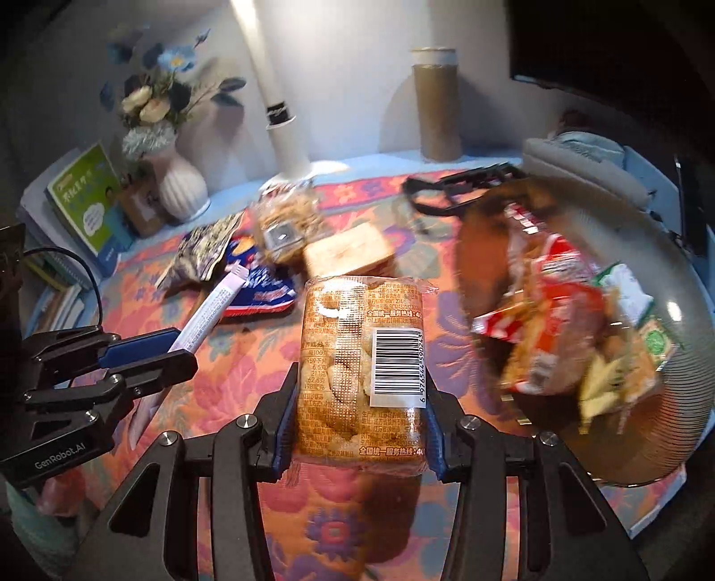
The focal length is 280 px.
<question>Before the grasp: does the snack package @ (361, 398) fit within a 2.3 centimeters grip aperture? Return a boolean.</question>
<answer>false</answer>
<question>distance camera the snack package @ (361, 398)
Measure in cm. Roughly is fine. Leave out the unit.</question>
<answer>9</answer>
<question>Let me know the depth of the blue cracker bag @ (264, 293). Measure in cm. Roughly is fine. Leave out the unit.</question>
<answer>24</answer>
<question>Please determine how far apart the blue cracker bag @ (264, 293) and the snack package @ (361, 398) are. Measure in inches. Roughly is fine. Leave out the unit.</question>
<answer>7</answer>
